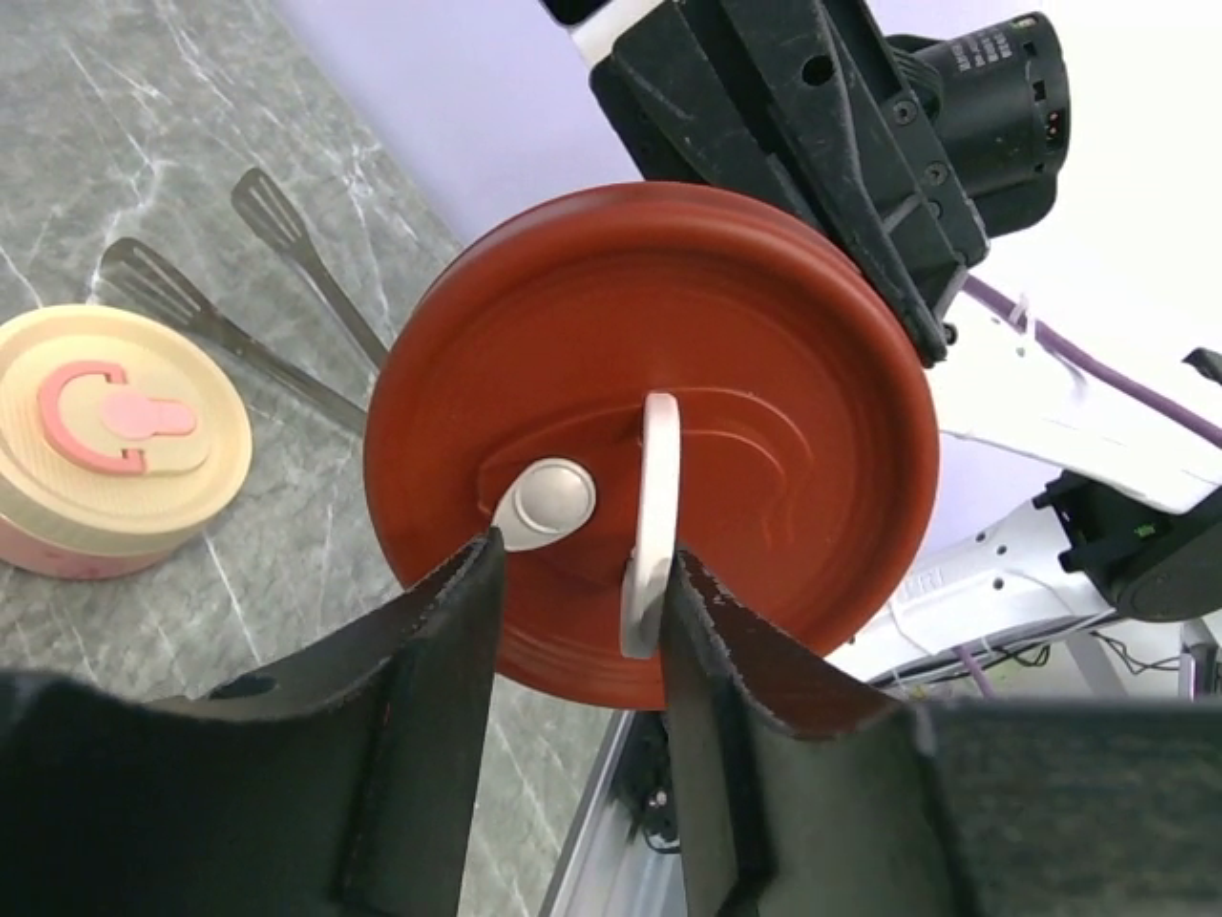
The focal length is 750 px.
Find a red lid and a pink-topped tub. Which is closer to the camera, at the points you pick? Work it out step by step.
Red lid: at (764, 383), depth ~ 13.9 cm
Pink-topped tub: at (115, 449), depth ~ 32.3 cm
Compare the depths: 13.9 < 32.3
Closer: red lid
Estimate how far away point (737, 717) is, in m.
0.064
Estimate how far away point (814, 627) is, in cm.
16.0
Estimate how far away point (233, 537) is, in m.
0.416
